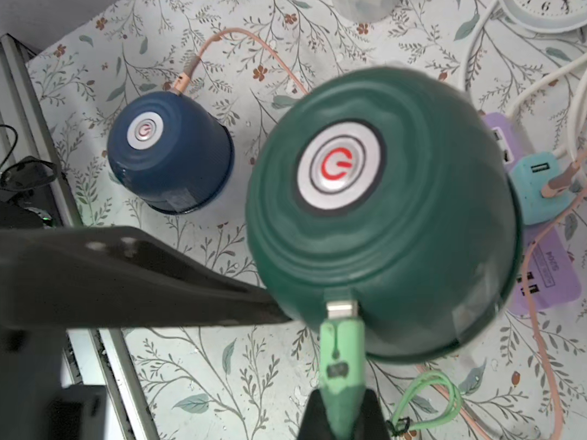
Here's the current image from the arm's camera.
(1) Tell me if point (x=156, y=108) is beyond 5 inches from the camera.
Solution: Yes
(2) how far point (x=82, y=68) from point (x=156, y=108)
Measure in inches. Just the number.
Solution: 11.2
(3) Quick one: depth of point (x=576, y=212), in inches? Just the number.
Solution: 11.2
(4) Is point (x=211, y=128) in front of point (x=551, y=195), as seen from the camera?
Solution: No
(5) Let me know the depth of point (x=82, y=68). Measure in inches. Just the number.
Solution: 19.8
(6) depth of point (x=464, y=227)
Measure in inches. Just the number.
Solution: 3.5
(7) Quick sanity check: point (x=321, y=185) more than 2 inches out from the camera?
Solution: Yes
